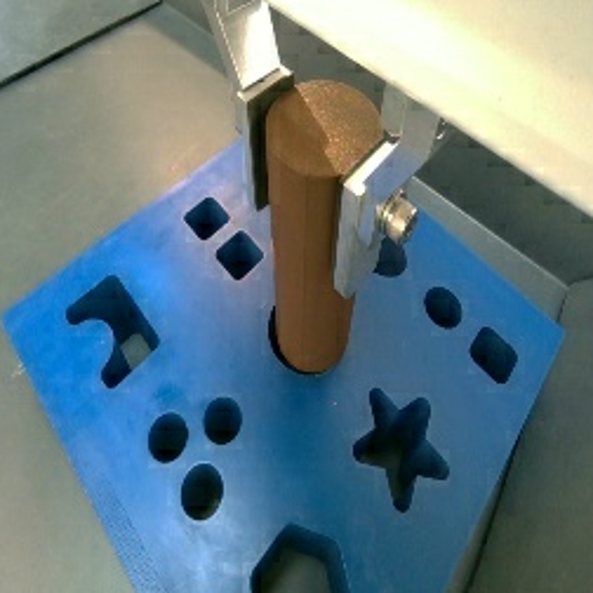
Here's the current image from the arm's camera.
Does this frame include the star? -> Yes
